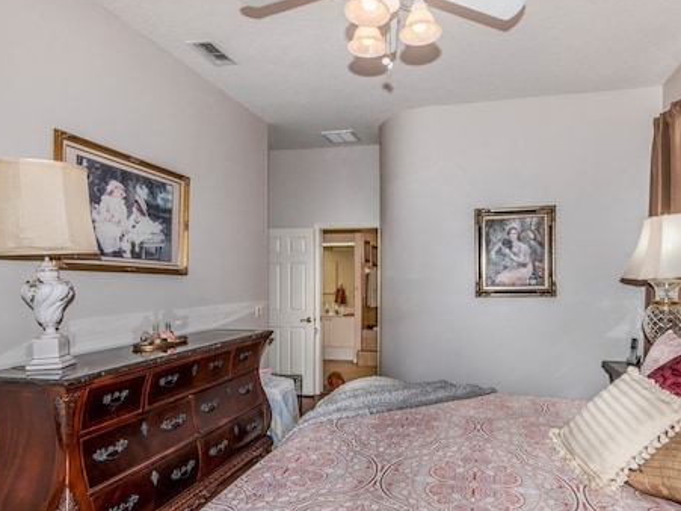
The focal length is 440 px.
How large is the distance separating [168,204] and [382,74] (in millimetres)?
1841

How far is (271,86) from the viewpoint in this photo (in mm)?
3756

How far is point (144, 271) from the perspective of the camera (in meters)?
2.99

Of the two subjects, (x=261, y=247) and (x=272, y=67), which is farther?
(x=261, y=247)

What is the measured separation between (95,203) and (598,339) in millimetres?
3749

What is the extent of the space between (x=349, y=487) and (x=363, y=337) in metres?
7.03

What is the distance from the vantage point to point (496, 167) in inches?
152

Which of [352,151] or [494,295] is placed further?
[352,151]

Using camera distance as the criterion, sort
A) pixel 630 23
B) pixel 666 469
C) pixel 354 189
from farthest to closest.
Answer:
1. pixel 354 189
2. pixel 630 23
3. pixel 666 469

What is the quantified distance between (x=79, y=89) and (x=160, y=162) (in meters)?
0.67

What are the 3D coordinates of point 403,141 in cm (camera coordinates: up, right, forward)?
(108, 62, 422)

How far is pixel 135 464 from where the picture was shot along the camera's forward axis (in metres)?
2.18

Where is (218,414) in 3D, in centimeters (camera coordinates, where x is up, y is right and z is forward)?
(-100, -75, 283)

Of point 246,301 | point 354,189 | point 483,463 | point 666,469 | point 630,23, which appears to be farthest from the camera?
point 354,189

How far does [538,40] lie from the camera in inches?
111

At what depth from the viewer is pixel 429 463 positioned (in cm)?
143

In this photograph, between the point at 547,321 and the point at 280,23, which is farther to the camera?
the point at 547,321

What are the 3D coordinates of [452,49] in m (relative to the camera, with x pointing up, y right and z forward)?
(1.39, 0.77, 3.01)

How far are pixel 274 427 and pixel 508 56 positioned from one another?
3240 millimetres

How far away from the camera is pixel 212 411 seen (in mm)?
2780

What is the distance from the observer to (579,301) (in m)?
3.54

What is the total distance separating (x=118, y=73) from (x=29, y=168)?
125 cm

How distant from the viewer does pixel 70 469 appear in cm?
187
